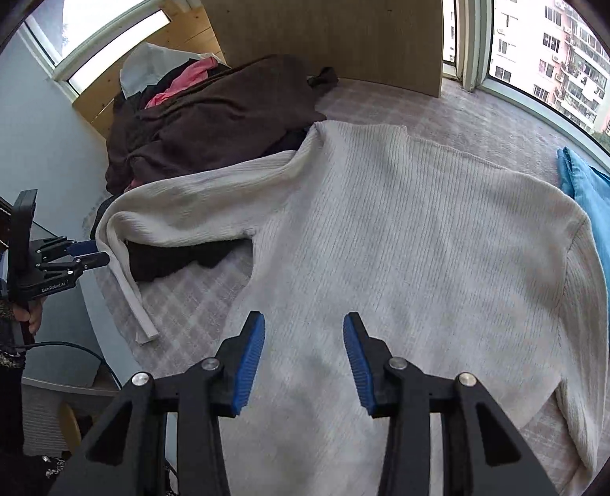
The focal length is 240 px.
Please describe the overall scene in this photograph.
A pale ribbed sweater is spread out on a checked surface beside windows, with a heap of dark clothing near its sleeve and blue fabric at the right edge. Two black gripper fingers with blue pads extend into the foreground. At the left, a hand is holding another black device.
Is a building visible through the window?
Yes, a multi-storey building can be seen outside the window.
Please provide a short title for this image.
Gripper Above a Spread-Out Pale Sweater
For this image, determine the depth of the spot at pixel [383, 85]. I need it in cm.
36.7cm
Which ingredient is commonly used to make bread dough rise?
Yeast
